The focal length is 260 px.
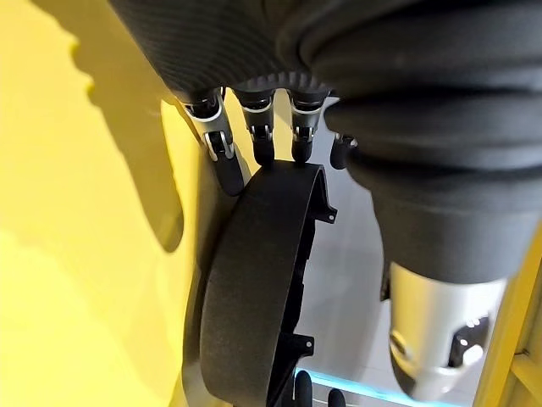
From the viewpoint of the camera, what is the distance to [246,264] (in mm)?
150

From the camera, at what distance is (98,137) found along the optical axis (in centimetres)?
8.3

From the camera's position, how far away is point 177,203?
128 mm

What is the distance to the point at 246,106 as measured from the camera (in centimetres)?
14.5

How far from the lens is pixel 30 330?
0.07 m

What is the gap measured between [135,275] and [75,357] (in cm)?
3.2

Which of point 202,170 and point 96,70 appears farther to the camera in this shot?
point 202,170

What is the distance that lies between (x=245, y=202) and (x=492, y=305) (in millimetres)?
127

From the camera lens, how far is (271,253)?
14.8 cm

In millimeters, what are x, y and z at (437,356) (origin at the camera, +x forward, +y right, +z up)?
(69, 42, -36)

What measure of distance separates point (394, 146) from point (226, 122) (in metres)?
0.10

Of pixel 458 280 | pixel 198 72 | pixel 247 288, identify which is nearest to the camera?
pixel 458 280

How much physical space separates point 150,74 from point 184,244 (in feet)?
0.26

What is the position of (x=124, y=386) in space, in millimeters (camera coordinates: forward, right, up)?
(108, -62, -68)

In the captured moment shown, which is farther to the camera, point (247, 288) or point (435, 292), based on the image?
point (247, 288)

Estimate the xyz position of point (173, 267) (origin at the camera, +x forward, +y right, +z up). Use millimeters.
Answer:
(131, -51, -24)

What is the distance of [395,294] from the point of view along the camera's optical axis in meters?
0.07

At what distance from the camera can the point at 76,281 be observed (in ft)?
0.27

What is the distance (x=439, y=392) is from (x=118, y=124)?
0.13m

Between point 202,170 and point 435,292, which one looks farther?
point 202,170

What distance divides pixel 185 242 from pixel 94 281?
54 mm

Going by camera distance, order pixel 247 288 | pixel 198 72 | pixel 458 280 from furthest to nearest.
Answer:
pixel 247 288 > pixel 198 72 > pixel 458 280

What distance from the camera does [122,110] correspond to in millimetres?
90
